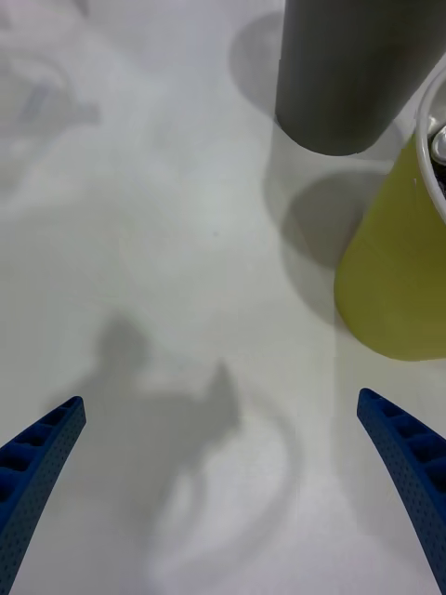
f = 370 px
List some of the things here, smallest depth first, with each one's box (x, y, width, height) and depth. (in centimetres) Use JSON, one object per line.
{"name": "yellow cup", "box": [334, 71, 112, 290], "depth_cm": 28.3}
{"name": "dark gray cup", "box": [276, 0, 170, 155], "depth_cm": 35.6}

